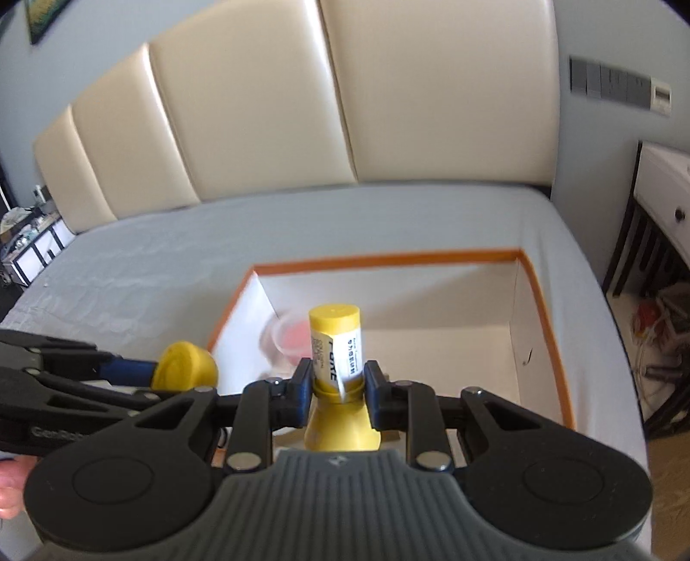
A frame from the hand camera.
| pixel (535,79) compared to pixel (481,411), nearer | Pixel (481,411). |
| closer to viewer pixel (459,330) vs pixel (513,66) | Pixel (459,330). |
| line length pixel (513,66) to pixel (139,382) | 0.720m. |
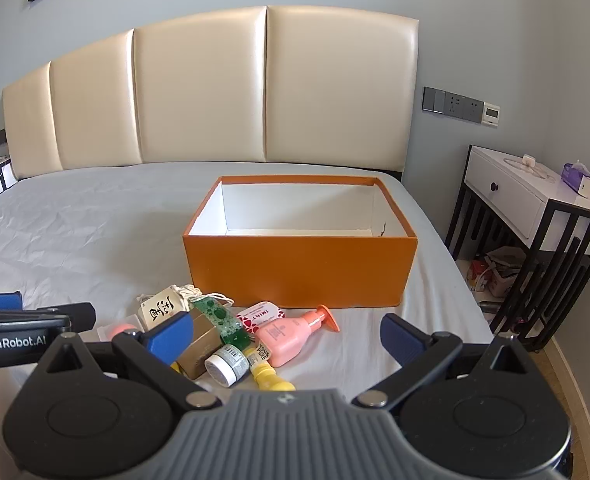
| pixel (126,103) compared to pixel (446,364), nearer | Pixel (446,364). |
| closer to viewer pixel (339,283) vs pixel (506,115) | Pixel (339,283). |
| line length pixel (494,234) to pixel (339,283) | 1.084m. |
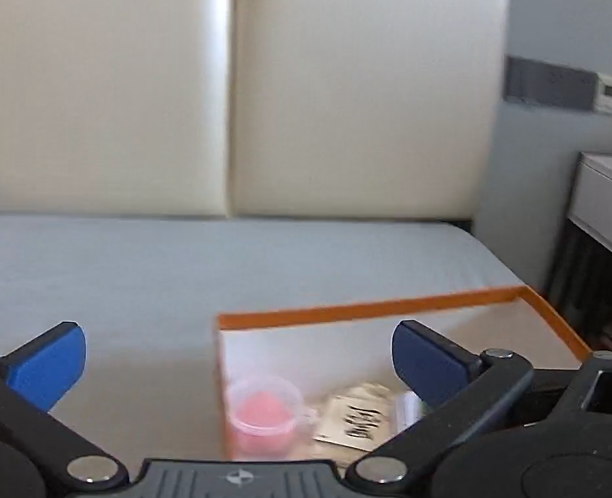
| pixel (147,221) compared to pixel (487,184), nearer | Pixel (147,221). |
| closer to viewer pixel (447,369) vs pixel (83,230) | Pixel (447,369). |
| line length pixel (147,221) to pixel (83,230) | 0.108m. |
